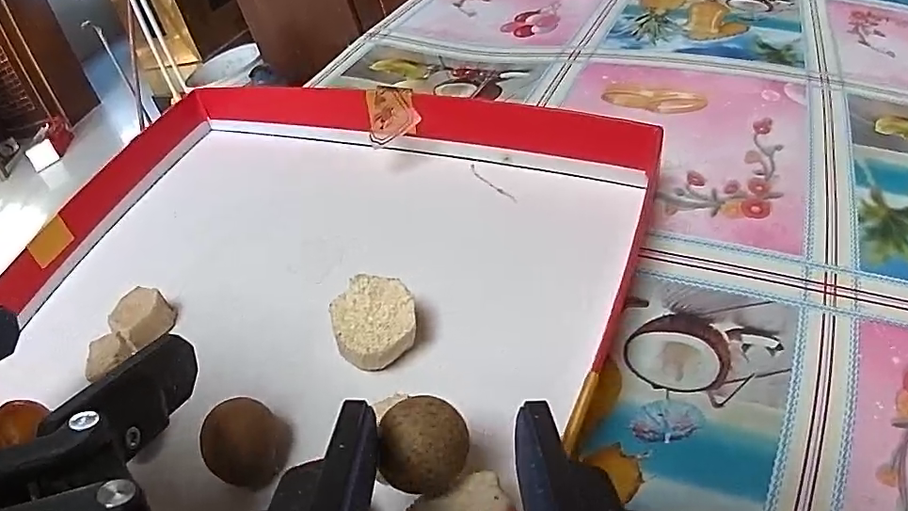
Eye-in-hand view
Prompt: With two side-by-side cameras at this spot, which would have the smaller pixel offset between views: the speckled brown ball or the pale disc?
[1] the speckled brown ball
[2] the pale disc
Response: 2

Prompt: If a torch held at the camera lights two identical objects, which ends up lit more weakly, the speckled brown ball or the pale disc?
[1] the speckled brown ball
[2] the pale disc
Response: 2

